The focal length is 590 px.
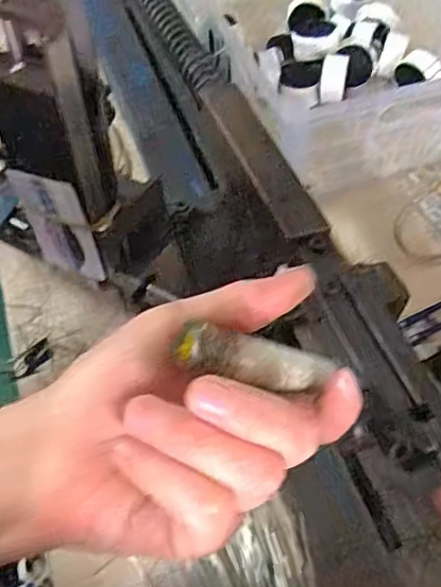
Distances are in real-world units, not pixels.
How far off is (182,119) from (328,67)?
0.565 ft

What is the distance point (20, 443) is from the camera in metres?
0.222

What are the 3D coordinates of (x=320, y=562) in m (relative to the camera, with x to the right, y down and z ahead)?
(0.063, 0.170, 0.368)

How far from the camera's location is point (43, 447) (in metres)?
0.218

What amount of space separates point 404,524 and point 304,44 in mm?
526

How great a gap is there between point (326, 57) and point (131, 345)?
0.522m

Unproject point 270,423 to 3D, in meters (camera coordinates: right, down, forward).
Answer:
(0.016, 0.042, 0.189)

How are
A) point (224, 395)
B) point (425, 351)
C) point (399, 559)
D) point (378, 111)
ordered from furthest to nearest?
point (378, 111)
point (425, 351)
point (399, 559)
point (224, 395)

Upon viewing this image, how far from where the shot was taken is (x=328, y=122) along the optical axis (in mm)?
522

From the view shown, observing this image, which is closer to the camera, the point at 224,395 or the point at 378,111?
the point at 224,395

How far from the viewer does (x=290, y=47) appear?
683mm

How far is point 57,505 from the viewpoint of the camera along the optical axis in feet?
0.686

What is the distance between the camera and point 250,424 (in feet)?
0.614

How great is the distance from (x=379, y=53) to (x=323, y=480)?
49.9 centimetres

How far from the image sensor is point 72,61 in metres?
0.321

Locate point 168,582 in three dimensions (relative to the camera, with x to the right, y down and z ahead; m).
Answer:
(-0.034, 0.188, 0.382)

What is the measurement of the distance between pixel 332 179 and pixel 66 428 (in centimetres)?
44.0

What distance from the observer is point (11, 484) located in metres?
0.219

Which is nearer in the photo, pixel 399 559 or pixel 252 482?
pixel 252 482

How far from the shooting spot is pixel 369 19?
26.90 inches

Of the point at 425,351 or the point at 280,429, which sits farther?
the point at 425,351

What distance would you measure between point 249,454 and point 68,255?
0.935 ft

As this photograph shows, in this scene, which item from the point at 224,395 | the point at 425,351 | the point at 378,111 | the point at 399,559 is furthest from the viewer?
the point at 378,111
